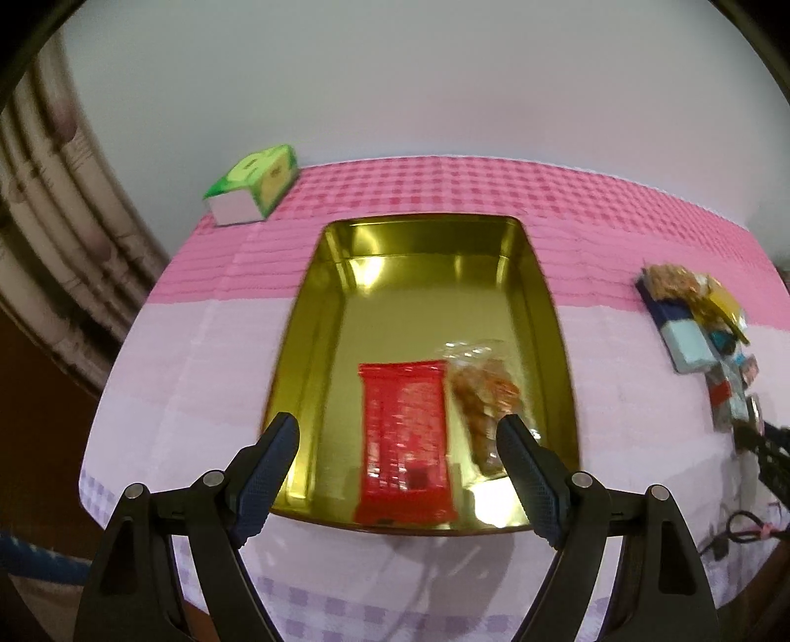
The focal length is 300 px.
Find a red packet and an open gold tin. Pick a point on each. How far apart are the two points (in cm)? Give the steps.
Red packet: pixel (405, 434), depth ~ 17.9 cm
Open gold tin: pixel (306, 315), depth ~ 21.5 cm
Difference in the image plane ~ 10.3 cm
Depth difference = 21.5 - 17.9 = 3.6 cm
Total distance = sqrt(difference in the image plane**2 + depth difference**2) = sqrt(10.3**2 + 3.6**2) = 10.9 cm
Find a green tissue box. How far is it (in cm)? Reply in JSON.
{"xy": [254, 183], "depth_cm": 32.0}
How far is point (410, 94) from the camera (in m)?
0.333
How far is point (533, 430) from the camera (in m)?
0.182
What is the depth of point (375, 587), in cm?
13.7
